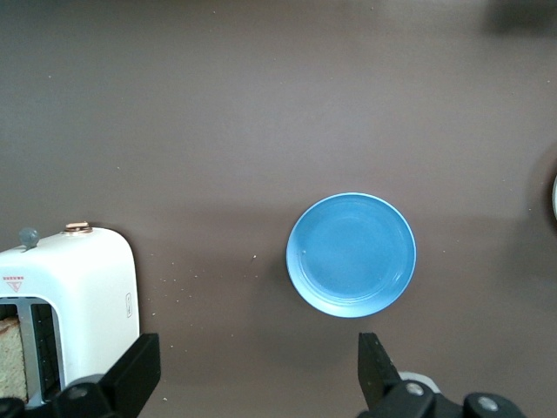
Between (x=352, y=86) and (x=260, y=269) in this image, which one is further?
(x=260, y=269)

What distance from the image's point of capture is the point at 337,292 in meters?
0.542

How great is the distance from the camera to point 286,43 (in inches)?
19.69

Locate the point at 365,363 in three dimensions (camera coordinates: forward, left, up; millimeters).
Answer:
(137, -34, -61)

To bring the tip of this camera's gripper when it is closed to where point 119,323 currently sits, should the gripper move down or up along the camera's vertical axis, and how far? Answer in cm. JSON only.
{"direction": "down", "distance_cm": 9.9}

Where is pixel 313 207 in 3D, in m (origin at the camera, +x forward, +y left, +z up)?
(0.512, -0.049, 0.008)

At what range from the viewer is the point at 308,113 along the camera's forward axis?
0.514 m

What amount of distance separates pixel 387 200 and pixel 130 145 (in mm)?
412

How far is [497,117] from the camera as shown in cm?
50.7

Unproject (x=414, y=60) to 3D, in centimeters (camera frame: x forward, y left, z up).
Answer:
(49.9, -19.9, 22.7)

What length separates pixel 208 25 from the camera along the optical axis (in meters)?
0.499

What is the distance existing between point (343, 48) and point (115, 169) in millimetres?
398

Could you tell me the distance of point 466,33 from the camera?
49.2cm

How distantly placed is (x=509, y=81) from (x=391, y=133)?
19.0cm

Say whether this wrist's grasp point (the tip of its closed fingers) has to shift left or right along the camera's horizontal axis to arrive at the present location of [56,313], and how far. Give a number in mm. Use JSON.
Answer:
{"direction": "left", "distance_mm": 256}

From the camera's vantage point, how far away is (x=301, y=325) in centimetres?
56.1

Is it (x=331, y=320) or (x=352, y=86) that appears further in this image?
(x=331, y=320)

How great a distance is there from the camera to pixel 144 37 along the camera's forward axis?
50.3 centimetres

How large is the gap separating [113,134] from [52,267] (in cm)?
23.0

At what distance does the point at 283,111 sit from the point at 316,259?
235 millimetres

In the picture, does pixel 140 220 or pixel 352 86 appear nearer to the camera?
pixel 352 86

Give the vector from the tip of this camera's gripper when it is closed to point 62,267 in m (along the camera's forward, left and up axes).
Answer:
(0.230, 0.248, -0.003)

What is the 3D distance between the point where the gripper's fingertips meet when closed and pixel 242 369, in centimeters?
46.3

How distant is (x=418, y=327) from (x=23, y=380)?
22.10 inches

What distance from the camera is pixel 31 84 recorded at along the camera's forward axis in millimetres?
517
